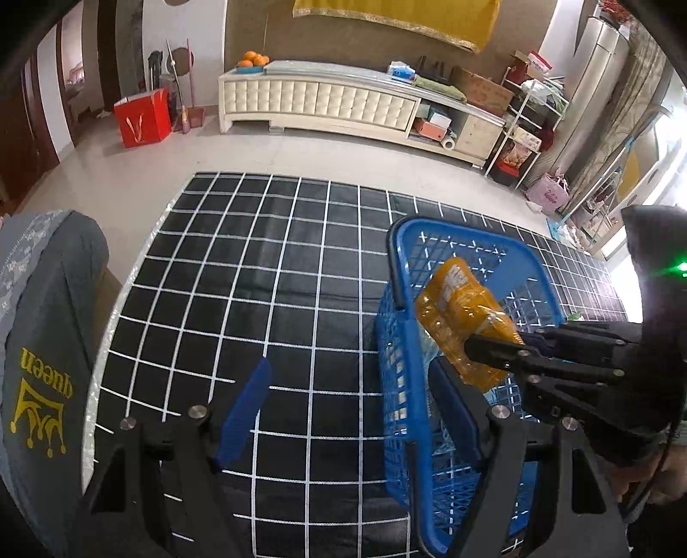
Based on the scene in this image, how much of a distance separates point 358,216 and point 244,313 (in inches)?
8.68

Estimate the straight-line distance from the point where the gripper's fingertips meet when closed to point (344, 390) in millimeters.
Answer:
138

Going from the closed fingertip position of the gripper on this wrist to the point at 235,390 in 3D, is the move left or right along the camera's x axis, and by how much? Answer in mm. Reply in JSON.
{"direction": "left", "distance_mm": 40}

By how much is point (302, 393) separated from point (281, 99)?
1496 millimetres

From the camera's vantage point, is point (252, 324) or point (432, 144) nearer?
point (252, 324)

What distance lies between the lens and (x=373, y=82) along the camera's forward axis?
107.6 centimetres

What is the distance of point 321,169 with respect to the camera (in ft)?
3.866

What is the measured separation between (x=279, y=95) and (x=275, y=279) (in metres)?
1.360

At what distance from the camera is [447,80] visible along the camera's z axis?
1.208 m

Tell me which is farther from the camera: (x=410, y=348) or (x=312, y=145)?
(x=312, y=145)

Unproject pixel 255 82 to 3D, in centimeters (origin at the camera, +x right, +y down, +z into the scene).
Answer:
(-49.9, -111.1, 103.6)

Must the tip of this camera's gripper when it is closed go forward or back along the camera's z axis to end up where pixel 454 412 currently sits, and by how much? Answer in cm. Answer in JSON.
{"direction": "back", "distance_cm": 4.9}

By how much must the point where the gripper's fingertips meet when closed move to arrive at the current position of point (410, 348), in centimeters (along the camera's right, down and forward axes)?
(3.7, 0.1, 1.8)

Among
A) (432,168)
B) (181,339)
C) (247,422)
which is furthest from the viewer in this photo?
(432,168)

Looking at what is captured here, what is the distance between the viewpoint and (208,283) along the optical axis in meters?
0.285

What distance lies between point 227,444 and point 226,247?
29.8 centimetres

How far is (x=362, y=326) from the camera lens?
292mm

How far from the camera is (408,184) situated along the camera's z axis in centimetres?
123.7

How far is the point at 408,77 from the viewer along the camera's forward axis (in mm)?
1084

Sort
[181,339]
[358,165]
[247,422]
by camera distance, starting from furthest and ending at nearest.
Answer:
[358,165], [181,339], [247,422]

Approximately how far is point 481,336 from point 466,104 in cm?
160.2

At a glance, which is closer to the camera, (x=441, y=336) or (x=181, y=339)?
(x=441, y=336)

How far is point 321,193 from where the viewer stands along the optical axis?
404mm

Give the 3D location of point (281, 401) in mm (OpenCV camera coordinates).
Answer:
(-64, 111, 233)

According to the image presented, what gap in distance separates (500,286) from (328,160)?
1194 mm

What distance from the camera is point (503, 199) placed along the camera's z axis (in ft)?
4.598

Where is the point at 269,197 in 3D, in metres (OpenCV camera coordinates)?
(-0.122, -0.140, 0.380)
